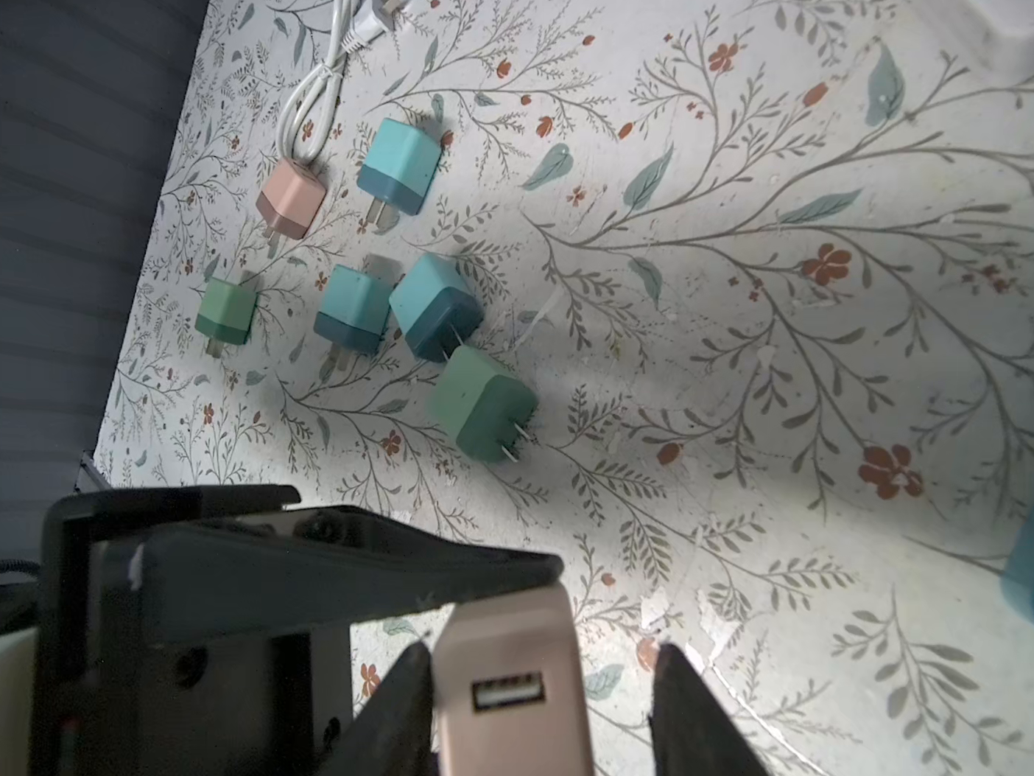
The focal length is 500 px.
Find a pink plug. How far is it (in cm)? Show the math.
Location: (511, 692)
Opposite edges: (438, 727), (586, 710)
Apparent size = sqrt((586 - 438)^2 + (727 - 710)^2) = 149 px
True size ≈ 2.5 cm
Distance from the camera = focal length * true size / apparent size = 500 * 2.5 / 149 = 8.4 cm
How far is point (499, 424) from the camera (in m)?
0.25
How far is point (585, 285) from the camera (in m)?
0.25
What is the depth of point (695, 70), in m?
0.23
